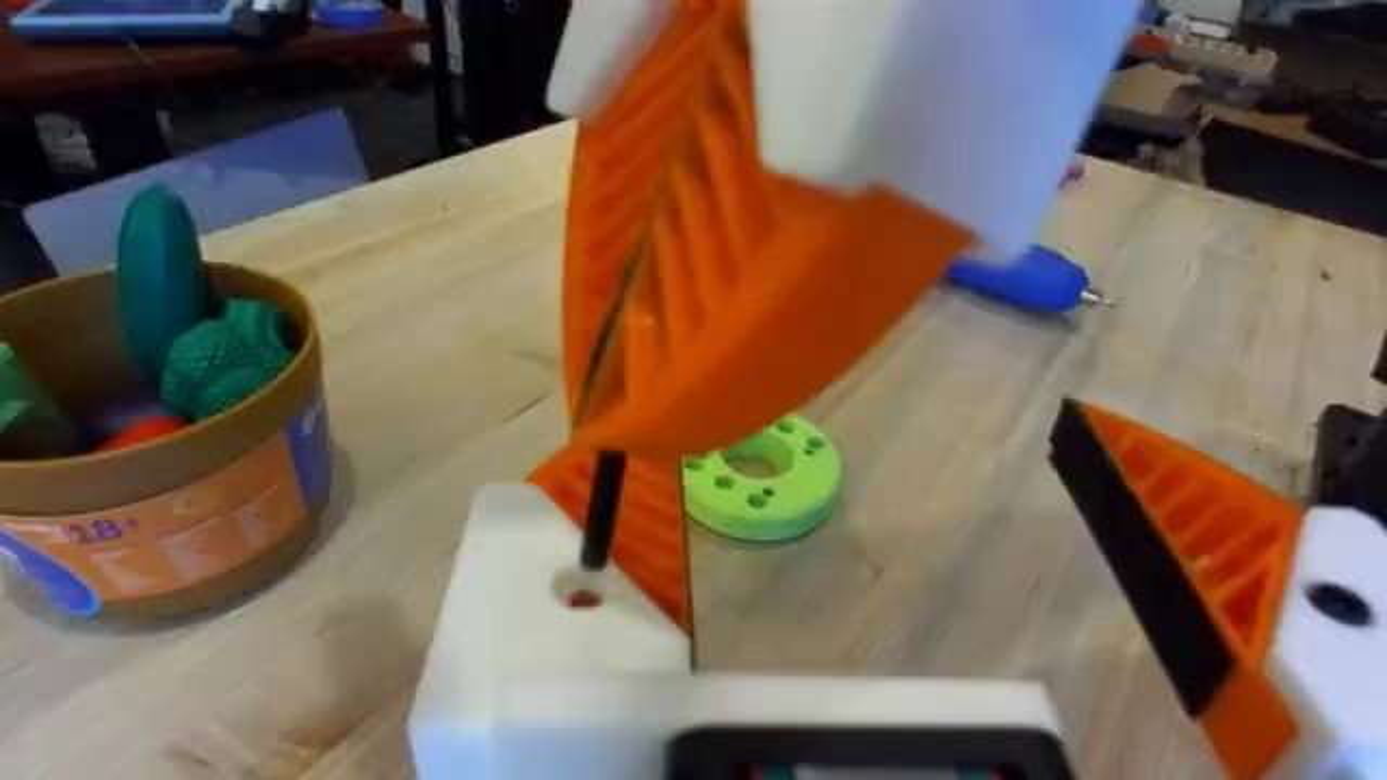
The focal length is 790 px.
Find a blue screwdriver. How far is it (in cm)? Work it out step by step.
Position in the image: (1043, 284)
Edge pixels: (1023, 309), (1044, 247)
Size in the image = √((1044 - 1023)² + (309 - 247)²) = 65 px
Real size ≈ 4.6 cm
Distance from the camera = focal length · real size / size in the image = 790 · 4.6 / 65 = 55.9 cm
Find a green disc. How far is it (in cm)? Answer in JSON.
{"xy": [753, 508], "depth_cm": 37.6}
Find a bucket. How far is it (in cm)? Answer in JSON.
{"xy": [157, 527], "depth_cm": 28.3}
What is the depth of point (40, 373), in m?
0.339
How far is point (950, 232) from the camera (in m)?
0.103
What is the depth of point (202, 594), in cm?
31.5
